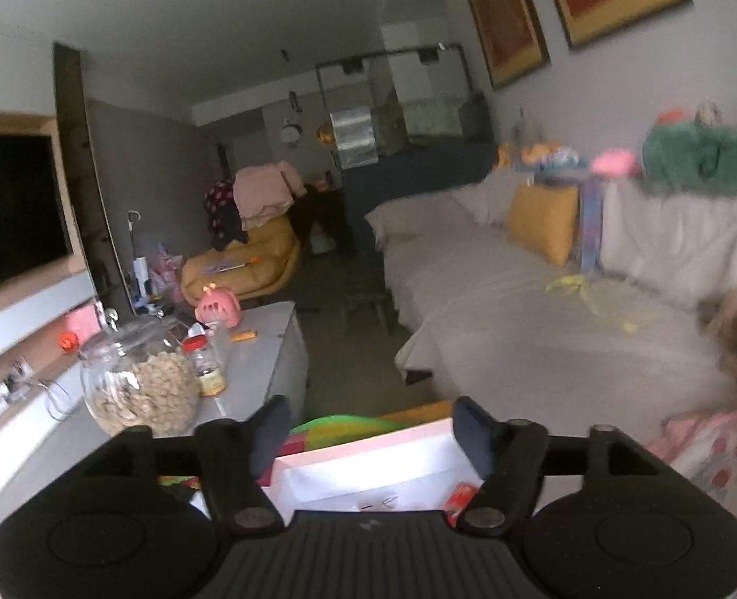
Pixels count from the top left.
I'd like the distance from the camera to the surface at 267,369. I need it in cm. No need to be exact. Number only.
100

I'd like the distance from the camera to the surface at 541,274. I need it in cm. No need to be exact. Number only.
108

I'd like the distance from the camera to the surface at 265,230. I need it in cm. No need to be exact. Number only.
246

